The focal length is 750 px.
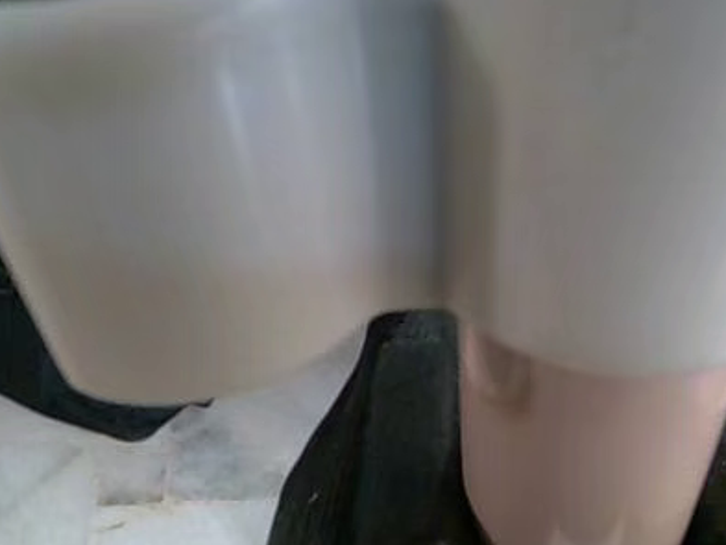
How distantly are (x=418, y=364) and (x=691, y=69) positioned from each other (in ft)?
0.11

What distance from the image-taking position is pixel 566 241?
2.20 inches

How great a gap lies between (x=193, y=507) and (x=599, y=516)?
0.77 meters

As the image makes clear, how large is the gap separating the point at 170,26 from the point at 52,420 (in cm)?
81.9

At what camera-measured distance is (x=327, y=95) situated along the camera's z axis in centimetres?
5.8

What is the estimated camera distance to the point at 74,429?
0.79m

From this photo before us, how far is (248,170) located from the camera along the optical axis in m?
0.06

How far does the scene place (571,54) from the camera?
0.163 ft

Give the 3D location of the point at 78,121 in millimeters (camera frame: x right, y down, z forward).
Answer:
(-20, -11, 55)

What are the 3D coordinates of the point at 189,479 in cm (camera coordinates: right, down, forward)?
(-17.9, 21.7, 79.0)

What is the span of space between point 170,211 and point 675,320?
0.130 feet

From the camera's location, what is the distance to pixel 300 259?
0.06 meters

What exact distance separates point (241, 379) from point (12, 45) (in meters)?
0.03

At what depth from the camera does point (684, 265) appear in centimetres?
5.4

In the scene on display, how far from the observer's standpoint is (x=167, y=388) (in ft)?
0.22

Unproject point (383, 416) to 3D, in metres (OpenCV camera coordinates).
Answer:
(0.002, 0.012, 0.064)

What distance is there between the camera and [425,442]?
61 millimetres
